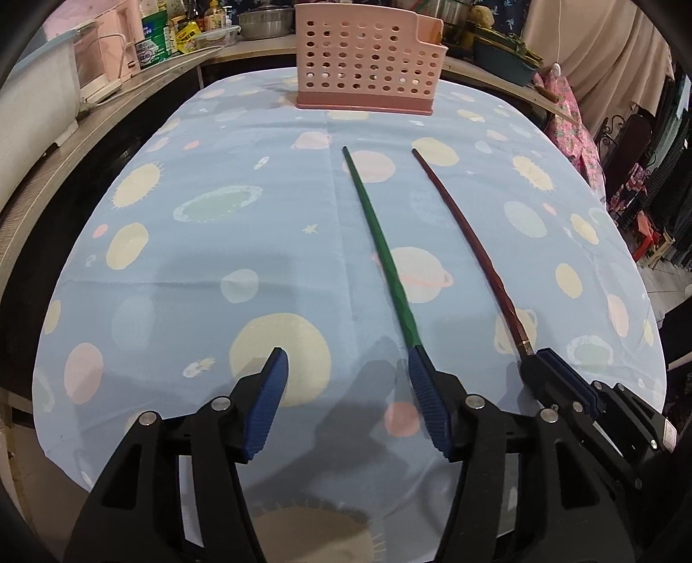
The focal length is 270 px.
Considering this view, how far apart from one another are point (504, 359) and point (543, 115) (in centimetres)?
97.1

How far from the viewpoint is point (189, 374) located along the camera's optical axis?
121mm

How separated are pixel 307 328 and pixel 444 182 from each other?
0.173 metres

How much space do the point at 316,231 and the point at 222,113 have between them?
261 millimetres

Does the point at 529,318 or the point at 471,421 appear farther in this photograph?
the point at 529,318

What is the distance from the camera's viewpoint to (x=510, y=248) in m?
0.181

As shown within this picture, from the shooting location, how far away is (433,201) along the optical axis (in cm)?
20.0

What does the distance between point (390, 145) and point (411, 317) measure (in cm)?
18.1

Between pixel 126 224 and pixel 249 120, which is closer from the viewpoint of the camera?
pixel 126 224

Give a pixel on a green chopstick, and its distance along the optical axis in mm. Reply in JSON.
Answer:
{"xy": [381, 247], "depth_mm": 171}

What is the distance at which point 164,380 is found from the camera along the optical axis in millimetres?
116

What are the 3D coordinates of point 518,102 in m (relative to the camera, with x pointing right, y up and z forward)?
(0.523, 0.541, 0.546)

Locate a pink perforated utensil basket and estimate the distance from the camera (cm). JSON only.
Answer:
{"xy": [368, 56], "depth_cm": 22.7}

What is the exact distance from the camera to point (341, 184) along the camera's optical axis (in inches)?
7.94

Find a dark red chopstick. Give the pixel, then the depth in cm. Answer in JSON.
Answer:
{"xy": [476, 247], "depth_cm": 17.7}

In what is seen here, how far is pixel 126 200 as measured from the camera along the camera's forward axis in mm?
187

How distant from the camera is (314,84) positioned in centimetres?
25.9

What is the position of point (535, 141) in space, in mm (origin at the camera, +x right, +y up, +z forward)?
(314, 231, 314)

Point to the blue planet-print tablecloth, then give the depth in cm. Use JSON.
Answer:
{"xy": [216, 259], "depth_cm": 15.9}

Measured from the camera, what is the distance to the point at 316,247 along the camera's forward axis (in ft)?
0.553

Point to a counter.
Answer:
(242, 52)

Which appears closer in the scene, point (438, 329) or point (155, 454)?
point (155, 454)
